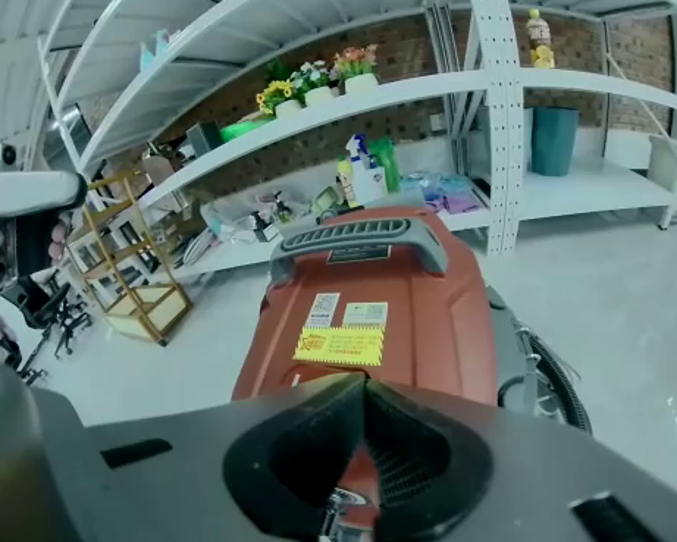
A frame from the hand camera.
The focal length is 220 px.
the yellow label @ (338,342) observed depth: 14.7 centimetres.
the red lid @ (388,322) range from camera: 14.5 centimetres.
pixel (366,93)-the black handle @ (360,243) closer to camera: The black handle @ (360,243).
range to pixel (545,140): 58.5 centimetres.
sensor-to-pixel (501,248) distance: 67.9 centimetres.
pixel (500,118) depth estimate: 44.2 centimetres.
Distance (the yellow label @ (338,342), the black handle @ (360,243)): 6.9 centimetres.
